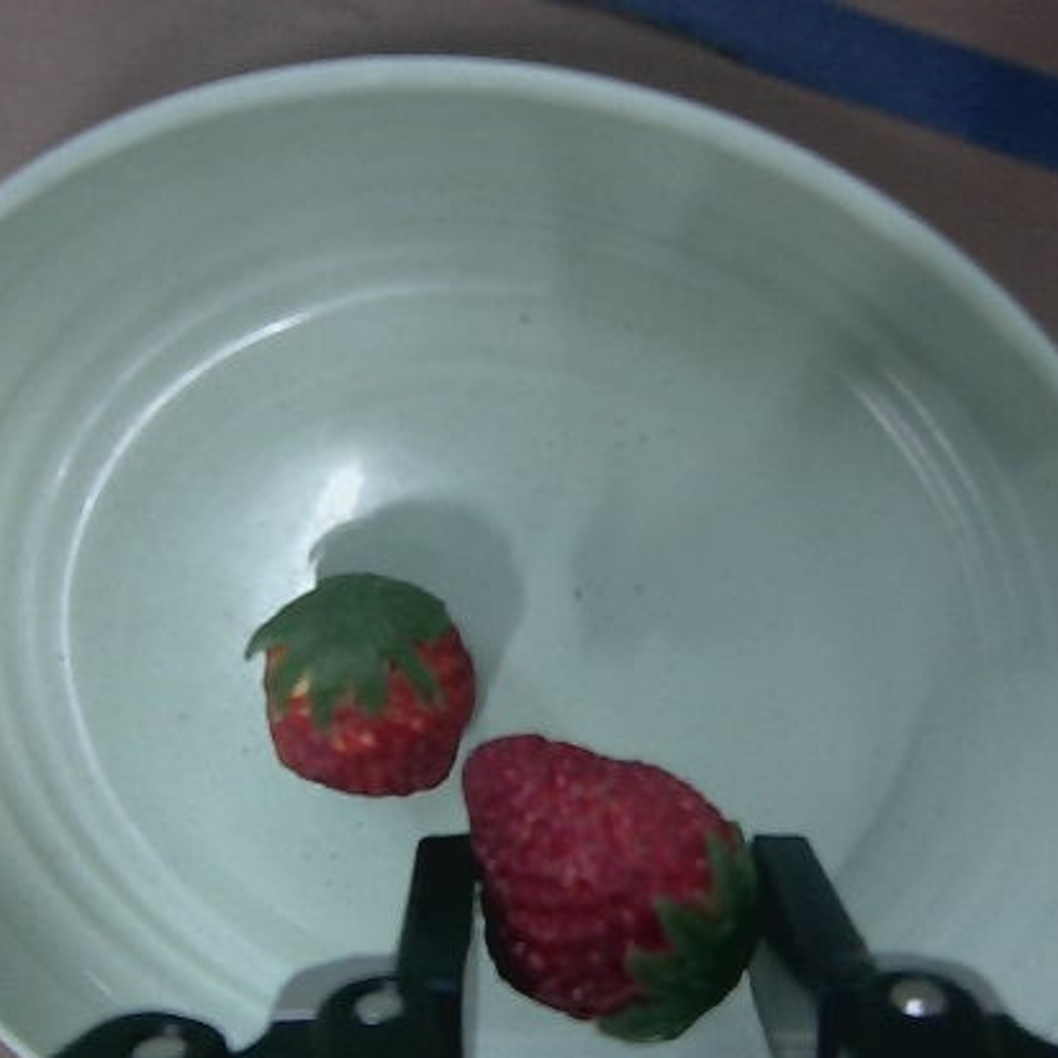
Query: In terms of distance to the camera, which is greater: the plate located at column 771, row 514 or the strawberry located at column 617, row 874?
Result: The plate
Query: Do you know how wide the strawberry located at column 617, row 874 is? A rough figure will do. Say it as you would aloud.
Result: Three centimetres
